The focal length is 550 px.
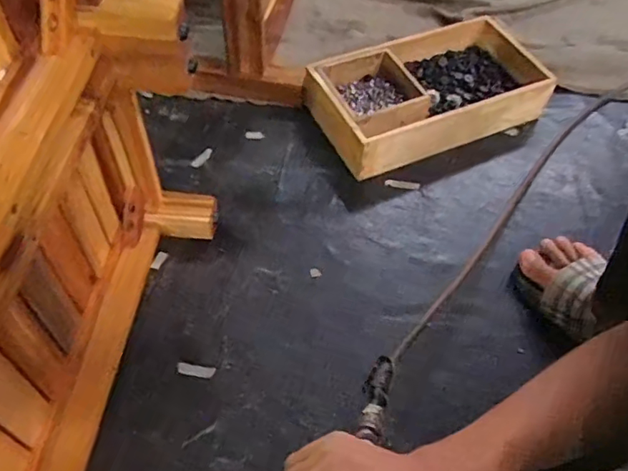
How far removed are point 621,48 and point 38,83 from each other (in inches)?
41.13

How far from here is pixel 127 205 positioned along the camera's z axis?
724 mm

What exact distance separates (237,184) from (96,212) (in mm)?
236

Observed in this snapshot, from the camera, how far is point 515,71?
1001 millimetres

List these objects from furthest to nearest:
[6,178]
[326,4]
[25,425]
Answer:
[326,4] > [25,425] > [6,178]

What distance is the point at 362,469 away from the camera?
310mm

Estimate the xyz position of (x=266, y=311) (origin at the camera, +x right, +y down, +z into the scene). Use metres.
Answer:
(-0.062, 0.099, 0.721)

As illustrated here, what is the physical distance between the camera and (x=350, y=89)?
0.927 metres

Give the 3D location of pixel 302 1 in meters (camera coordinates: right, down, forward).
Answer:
(-0.023, -0.460, 1.089)

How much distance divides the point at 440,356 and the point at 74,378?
43.8 centimetres

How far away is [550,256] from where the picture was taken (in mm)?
746

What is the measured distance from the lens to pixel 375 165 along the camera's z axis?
85.6 cm

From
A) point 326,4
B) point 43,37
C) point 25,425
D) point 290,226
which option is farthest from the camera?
point 326,4

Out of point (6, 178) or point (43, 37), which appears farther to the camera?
point (43, 37)

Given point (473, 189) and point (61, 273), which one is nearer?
point (61, 273)

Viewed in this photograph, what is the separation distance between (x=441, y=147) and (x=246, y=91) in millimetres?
345

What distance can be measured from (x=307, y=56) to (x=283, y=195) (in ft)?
1.275

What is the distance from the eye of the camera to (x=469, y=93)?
96.5 centimetres

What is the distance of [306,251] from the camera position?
0.781 metres

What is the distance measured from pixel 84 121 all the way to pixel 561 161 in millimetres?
725

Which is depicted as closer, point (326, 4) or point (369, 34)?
point (369, 34)

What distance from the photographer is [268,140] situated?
96.2 cm

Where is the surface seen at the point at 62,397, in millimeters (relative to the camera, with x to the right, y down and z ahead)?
(-274, 176, 608)
